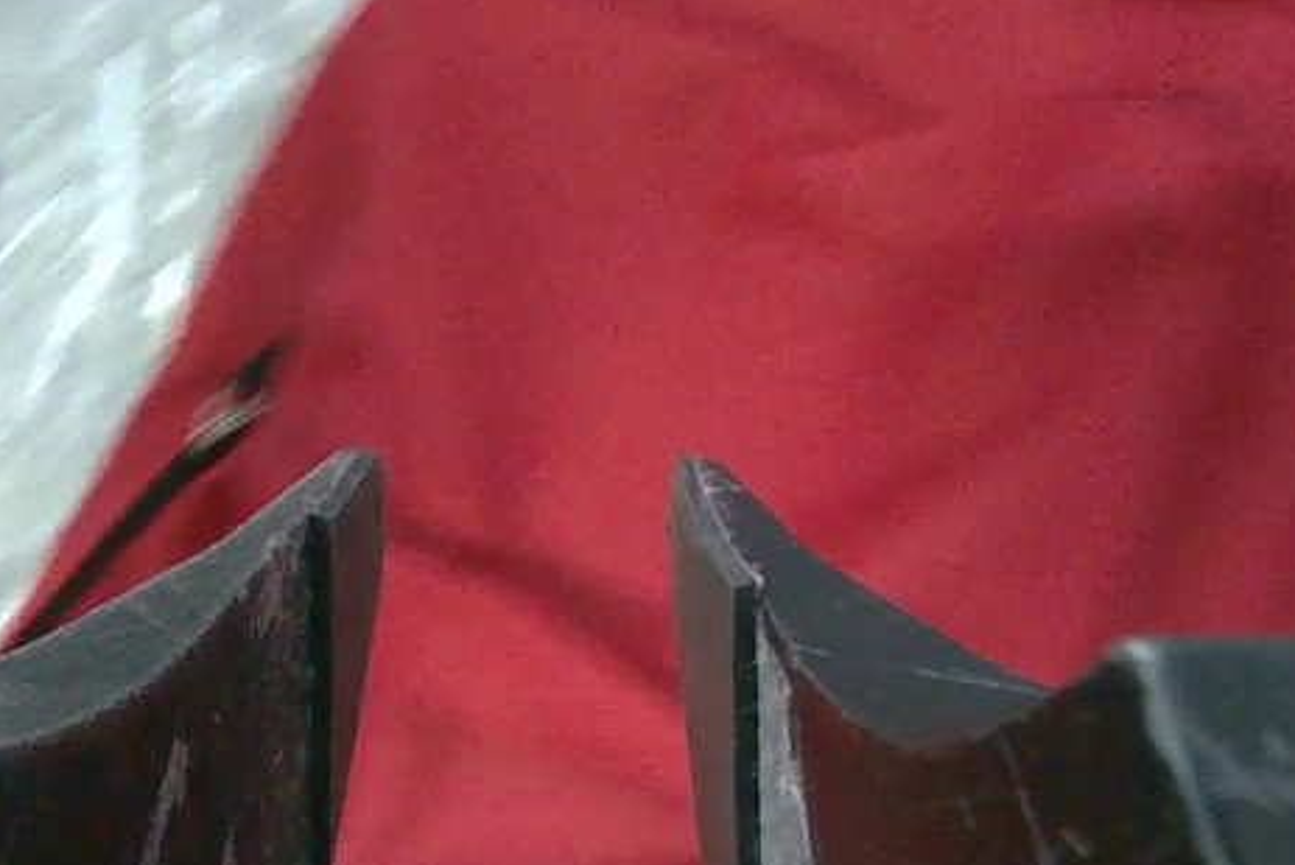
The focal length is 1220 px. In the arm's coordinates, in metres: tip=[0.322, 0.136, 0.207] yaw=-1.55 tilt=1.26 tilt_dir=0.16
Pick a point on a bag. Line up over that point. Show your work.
Bag: at (932, 208)
Where the gripper would land: (863, 659)
Error right in the image ≈ 0.038 m
Error up in the image ≈ 0.090 m
Image right, in the arm's axes = (cos(yaw), sin(yaw)) = (cos(-1.55), sin(-1.55)) = (0.021, -1.000)
Image up, in the arm's axes = (-sin(yaw), cos(yaw)) = (1.000, 0.021)
Move = error right · image right + error up · image up = 0.038 · (0.021, -1.000) + 0.090 · (1.000, 0.021) = (0.091, -0.036) m
Goal = tip + move = (0.322, 0.136) + (0.091, -0.036) = (0.413, 0.100) m
Distance to move = √(0.091² + (-0.036)²) = 0.098 m
Already lined up (within 0.02 m)? 0.098 ≥ 0.02, so no
